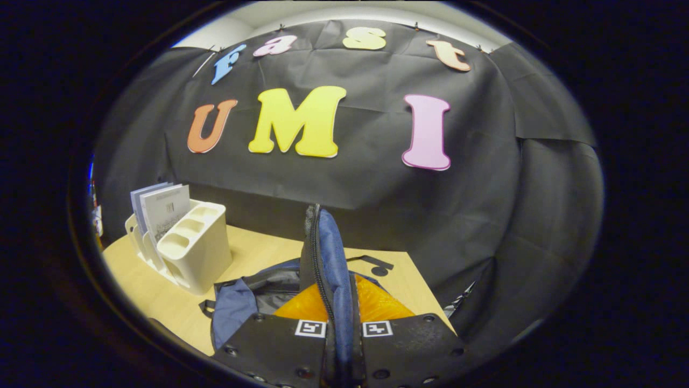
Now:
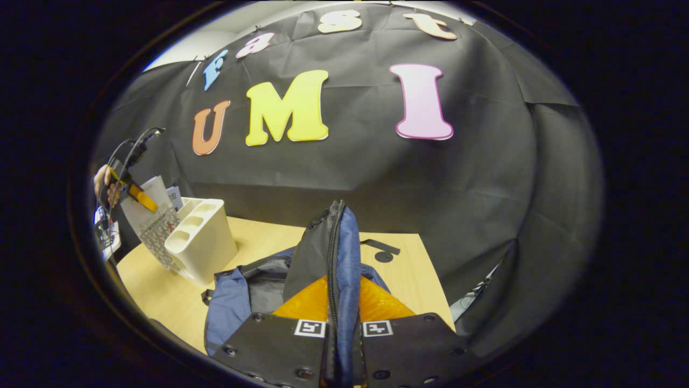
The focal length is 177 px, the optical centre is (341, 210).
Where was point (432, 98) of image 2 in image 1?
[437, 131]
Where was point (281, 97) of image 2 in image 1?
[294, 107]
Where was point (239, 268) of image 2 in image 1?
[243, 279]
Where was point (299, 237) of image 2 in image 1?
[297, 250]
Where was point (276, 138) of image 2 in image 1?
[283, 148]
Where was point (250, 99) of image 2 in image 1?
[261, 104]
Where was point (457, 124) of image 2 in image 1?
[454, 157]
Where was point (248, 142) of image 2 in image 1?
[252, 148]
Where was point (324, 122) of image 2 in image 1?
[335, 140]
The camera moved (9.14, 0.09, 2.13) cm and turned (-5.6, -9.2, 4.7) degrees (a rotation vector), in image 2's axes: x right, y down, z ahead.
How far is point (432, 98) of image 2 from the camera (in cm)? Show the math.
Match in image 1: (437, 131)
Lens distortion: too large to triangulate
Depth by eye ≈ 33.4 cm
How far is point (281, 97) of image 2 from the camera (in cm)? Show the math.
Match in image 1: (294, 107)
Lens distortion: too large to triangulate
Depth by eye ≈ 47.1 cm
